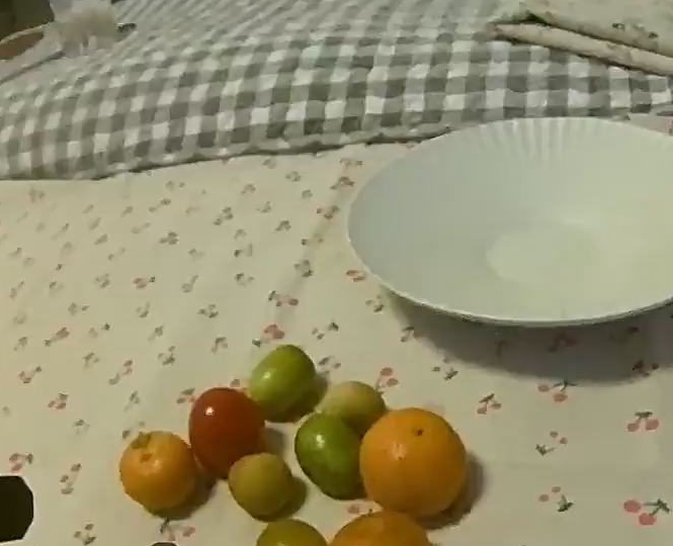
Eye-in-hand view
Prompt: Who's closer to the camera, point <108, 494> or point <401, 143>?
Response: point <108, 494>

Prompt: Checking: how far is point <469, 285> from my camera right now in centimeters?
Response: 38.7

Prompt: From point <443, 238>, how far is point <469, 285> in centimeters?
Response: 4.6

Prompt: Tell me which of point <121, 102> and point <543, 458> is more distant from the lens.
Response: point <121, 102>

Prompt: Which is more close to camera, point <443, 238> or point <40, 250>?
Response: point <443, 238>

